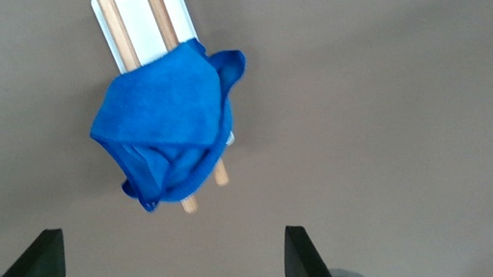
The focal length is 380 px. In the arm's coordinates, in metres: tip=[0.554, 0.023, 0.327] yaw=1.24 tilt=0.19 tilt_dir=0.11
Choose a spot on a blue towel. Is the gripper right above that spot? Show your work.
Blue towel: at (163, 122)
Where the gripper would land: (171, 105)
Gap right in the image ≈ -0.008 m
Gap up in the image ≈ -0.013 m
Image right, in the arm's axes = (cos(yaw), sin(yaw)) = (cos(1.24), sin(1.24)) = (0.325, 0.946)
Image up, in the arm's axes = (-sin(yaw), cos(yaw)) = (-0.946, 0.325)
Move = gap right * image right + gap up * image up = -0.008 * (0.325, 0.946) + (-0.013) * (-0.946, 0.325) = (0.010, -0.012) m
Target = tip + move = (0.554, 0.023) + (0.010, -0.012) = (0.564, 0.011) m
Length of the move = sqrt(0.010^2 + (-0.012)^2) = 0.016 m
Lined up (within 0.02 m)? 0.016 < 0.02, so yes
